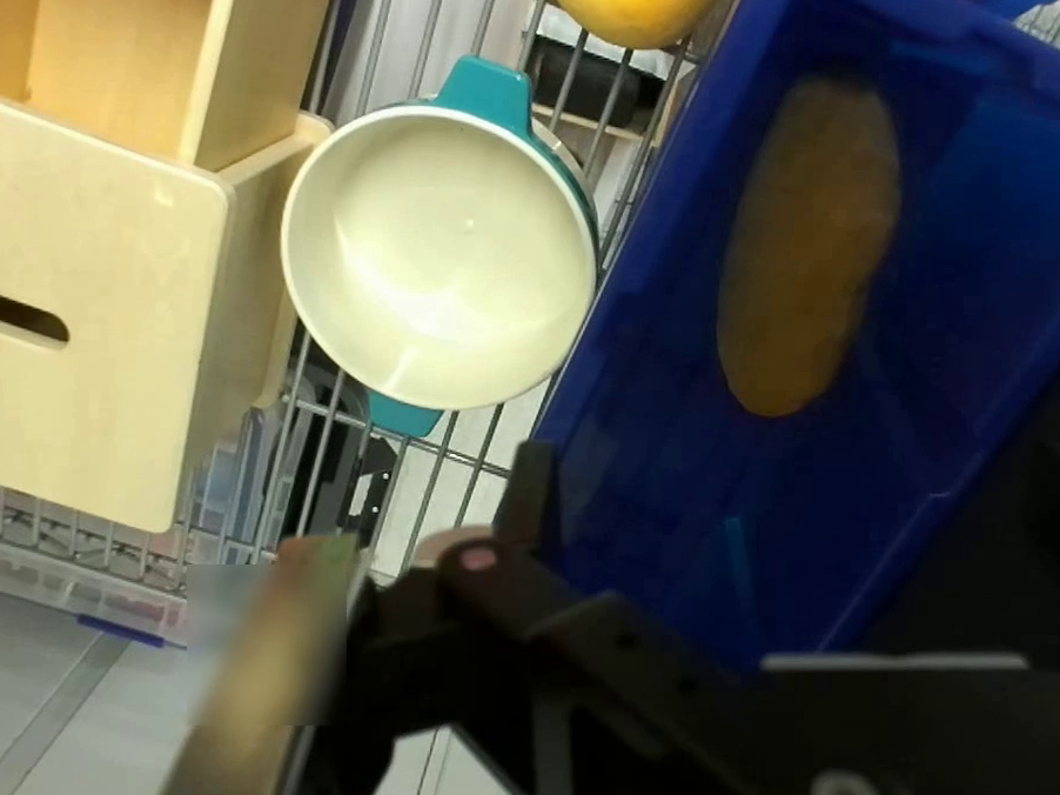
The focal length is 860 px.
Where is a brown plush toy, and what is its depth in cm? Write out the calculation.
Pixel: (810, 251)
Edge pixels: (748, 410), (862, 85)
Apparent size = √((862 - 748)² + (410 - 85)²) = 344 px
Actual size ≈ 13.2 cm
Depth = focal length · actual size / apparent size = 860 · 13.2 / 344 = 33.0 cm
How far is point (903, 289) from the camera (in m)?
0.375
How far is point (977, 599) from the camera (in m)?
0.287
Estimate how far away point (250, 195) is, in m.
0.313
